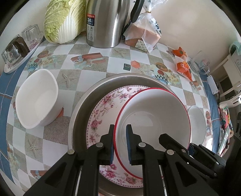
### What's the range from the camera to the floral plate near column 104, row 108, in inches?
6.0 inches

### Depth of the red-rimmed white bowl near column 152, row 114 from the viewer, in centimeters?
15.2 centimeters

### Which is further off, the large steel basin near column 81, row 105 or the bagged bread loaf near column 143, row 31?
the bagged bread loaf

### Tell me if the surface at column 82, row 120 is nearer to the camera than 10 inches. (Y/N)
Y

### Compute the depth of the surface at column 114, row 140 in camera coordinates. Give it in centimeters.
8.5 centimeters

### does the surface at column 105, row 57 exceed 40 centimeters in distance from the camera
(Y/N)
N

